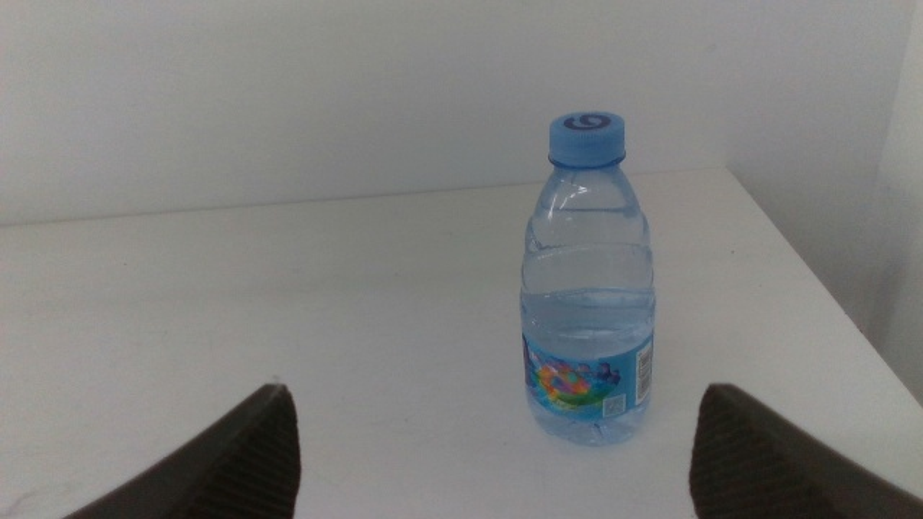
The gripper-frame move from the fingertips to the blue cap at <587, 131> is 1.6 inches right, 1.1 inches up and 6.1 inches forward.
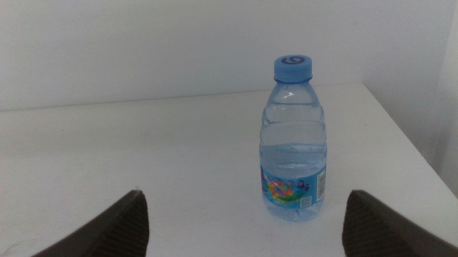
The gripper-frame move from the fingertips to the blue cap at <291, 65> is 1.6 inches right, 1.1 inches up and 6.1 inches forward.
